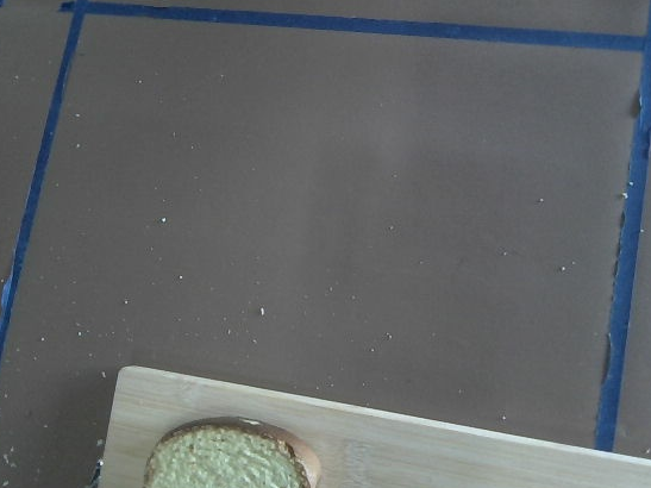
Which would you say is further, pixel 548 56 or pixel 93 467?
pixel 93 467

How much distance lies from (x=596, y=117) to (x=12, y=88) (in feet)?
1.392

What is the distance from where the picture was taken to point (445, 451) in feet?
1.034

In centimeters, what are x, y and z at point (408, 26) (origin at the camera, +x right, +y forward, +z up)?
(5.6, 36.7, 14.5)

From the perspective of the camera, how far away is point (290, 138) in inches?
14.80

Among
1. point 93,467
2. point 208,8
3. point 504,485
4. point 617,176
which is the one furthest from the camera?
point 208,8

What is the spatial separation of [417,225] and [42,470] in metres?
0.309

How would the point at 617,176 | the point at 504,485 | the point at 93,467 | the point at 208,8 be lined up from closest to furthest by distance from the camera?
the point at 504,485 → the point at 617,176 → the point at 93,467 → the point at 208,8

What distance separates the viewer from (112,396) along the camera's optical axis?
37.8 centimetres

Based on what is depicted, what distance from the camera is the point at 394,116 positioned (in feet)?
1.190

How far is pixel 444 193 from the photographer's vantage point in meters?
0.349

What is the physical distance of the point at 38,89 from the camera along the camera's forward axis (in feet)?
1.391

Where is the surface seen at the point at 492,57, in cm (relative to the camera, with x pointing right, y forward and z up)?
(10.7, 35.4, 12.0)

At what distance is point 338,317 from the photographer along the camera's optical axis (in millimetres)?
353

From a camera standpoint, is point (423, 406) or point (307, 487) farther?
point (423, 406)

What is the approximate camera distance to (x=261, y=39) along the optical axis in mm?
390

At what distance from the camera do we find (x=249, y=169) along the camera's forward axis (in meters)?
0.380

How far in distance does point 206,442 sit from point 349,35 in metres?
0.279

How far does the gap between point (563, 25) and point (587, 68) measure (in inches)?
1.26

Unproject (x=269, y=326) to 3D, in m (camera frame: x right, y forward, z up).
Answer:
(-0.037, 0.362, -0.055)

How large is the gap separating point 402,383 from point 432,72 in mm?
202

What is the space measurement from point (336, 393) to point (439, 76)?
0.215 m
